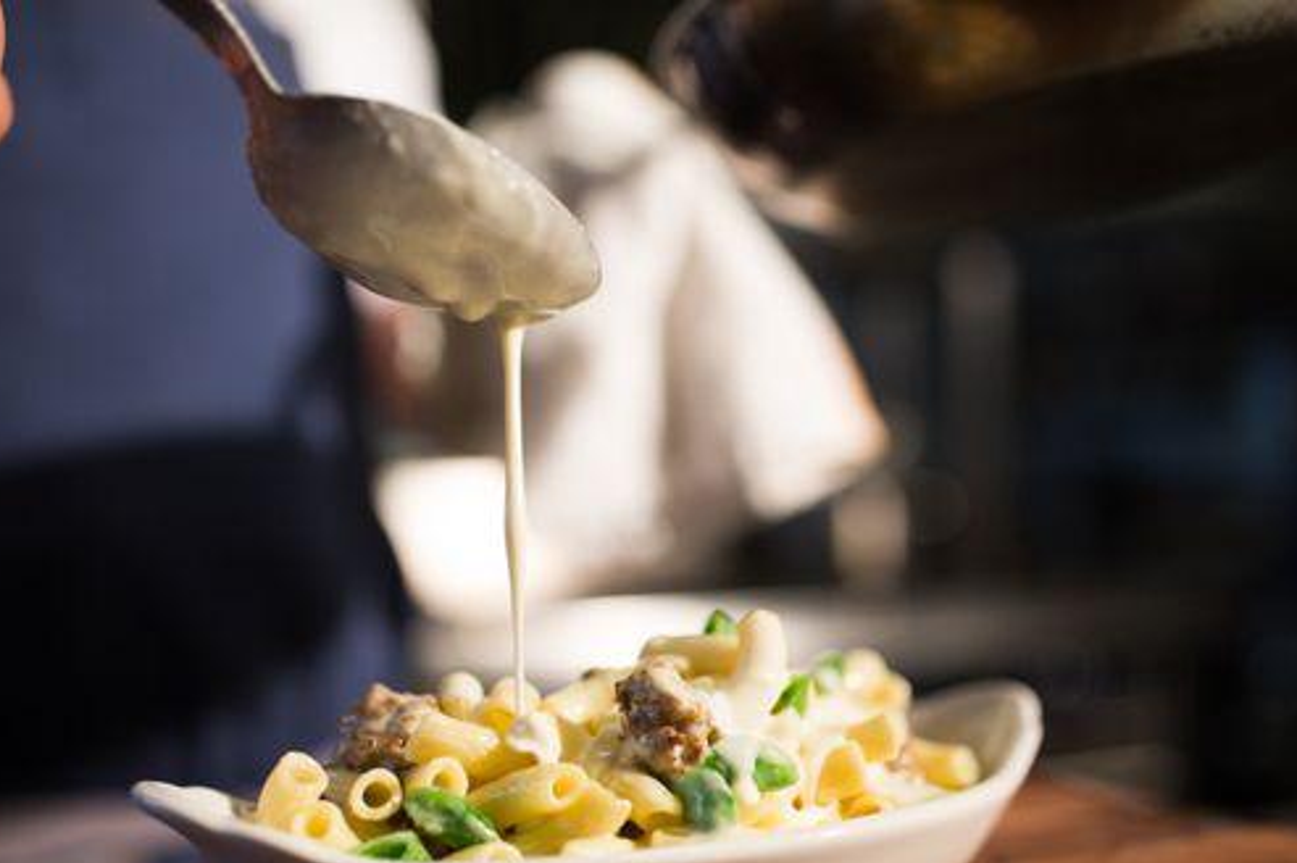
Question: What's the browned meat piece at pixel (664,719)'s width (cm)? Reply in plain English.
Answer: The width of the browned meat piece at pixel (664,719) is 2.8 centimeters.

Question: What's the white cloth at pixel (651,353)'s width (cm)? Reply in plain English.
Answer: The width of the white cloth at pixel (651,353) is 24.4 centimeters.

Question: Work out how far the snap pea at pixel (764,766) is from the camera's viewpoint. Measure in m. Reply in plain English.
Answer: The snap pea at pixel (764,766) lies at roughly 0.550 meters from the camera.

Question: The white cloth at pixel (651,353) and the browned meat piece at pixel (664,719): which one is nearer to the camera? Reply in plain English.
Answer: Between the white cloth at pixel (651,353) and the browned meat piece at pixel (664,719), the one closer to the camera is the browned meat piece.

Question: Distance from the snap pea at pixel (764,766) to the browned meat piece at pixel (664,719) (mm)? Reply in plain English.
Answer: The distance of the browned meat piece at pixel (664,719) from the snap pea at pixel (764,766) is about 28 millimeters.

